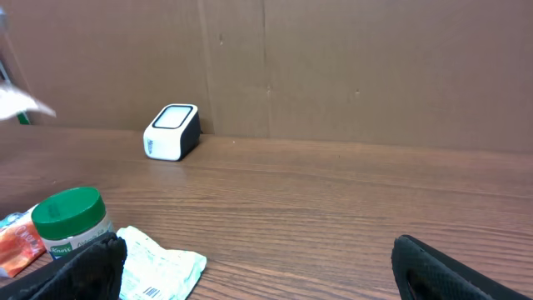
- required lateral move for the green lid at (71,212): left
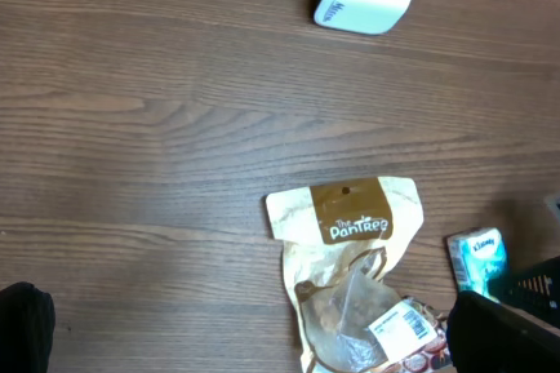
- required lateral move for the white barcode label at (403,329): right
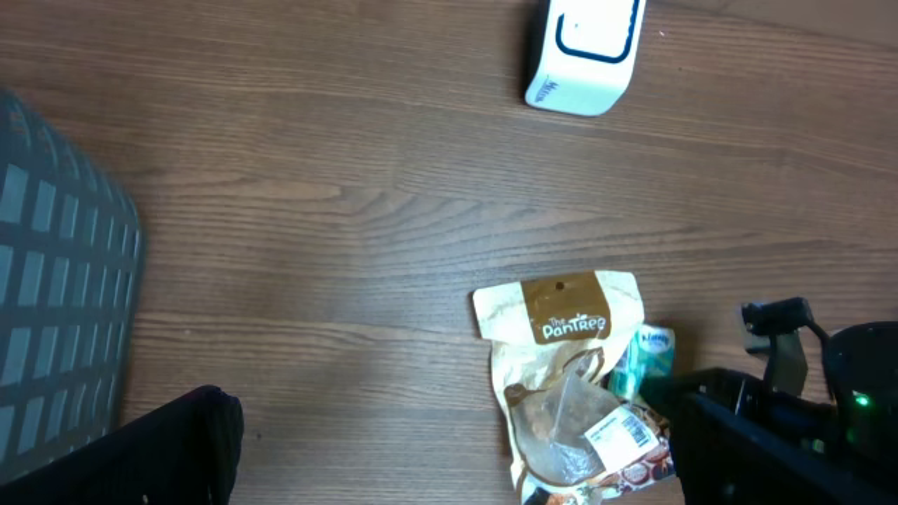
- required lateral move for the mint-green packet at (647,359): right
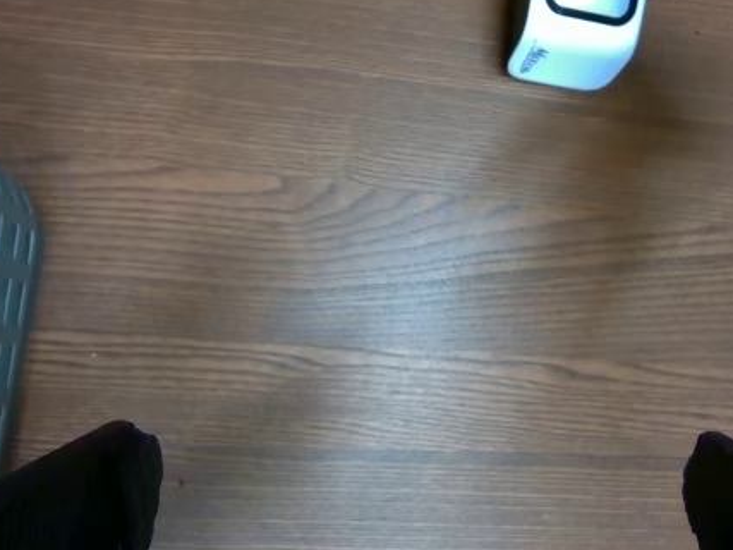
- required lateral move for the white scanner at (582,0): right
